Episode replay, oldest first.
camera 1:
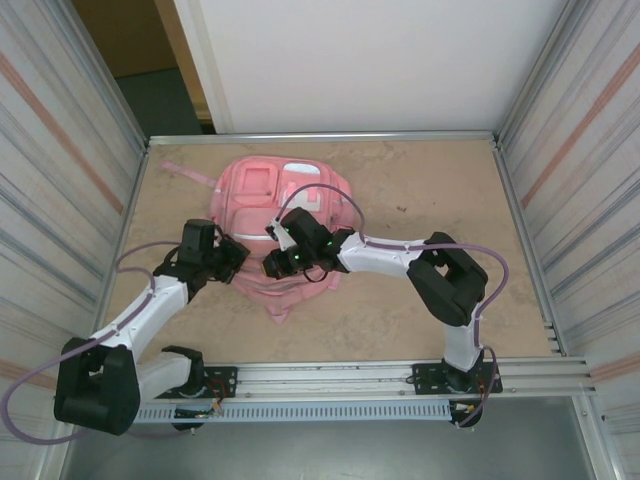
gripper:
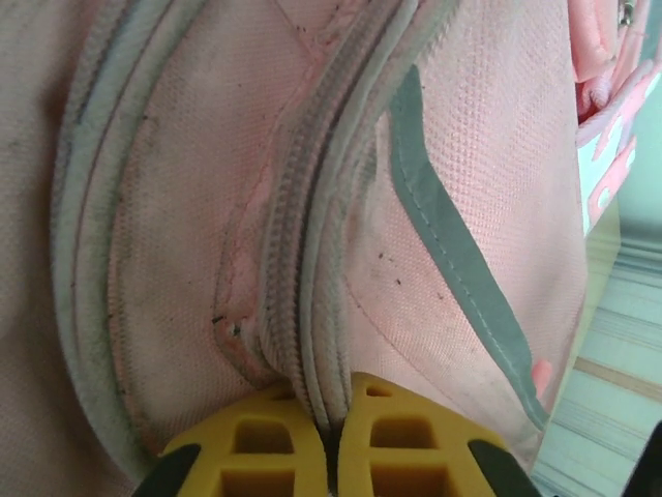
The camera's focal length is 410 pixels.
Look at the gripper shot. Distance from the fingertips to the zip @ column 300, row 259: 4.2 cm.
